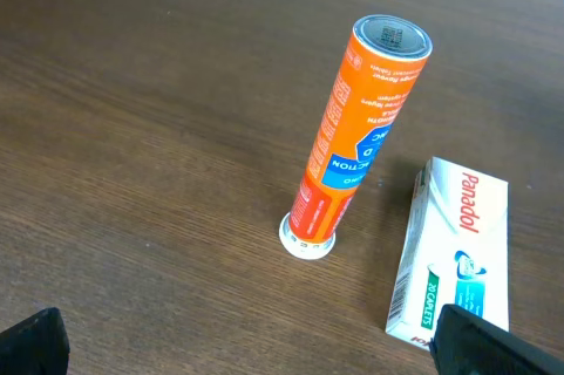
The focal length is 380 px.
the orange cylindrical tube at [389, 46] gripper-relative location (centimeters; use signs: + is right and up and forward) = 4.7, 6.0, 6.9
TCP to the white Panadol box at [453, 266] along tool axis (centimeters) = 9.7
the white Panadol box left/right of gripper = right
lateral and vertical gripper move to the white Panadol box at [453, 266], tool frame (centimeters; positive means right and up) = 10.9, -5.4
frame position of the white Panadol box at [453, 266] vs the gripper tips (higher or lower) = higher
